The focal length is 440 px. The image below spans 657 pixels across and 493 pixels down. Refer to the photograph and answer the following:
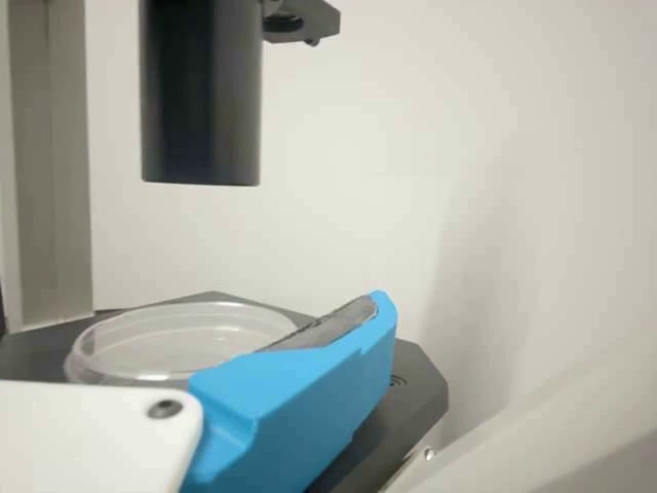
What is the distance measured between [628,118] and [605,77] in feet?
0.14

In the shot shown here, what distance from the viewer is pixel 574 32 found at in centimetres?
40.5

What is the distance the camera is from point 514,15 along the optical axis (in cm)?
43.1

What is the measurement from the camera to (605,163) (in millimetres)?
400

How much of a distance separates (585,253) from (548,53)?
188 mm

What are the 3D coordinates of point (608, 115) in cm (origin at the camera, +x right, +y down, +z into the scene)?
(24.4, -11.4, 39.6)

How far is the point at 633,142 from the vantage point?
0.39m

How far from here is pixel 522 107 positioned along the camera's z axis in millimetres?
434

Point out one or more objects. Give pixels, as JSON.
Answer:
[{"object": "stage", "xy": [411, 381]}]

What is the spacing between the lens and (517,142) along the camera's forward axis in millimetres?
438

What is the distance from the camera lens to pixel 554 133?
1.379ft

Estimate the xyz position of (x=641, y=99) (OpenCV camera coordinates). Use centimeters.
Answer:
(26.4, -12.4, 38.3)

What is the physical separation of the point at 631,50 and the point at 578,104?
55 mm

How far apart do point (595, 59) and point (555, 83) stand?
3.5cm

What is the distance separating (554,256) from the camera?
433 millimetres
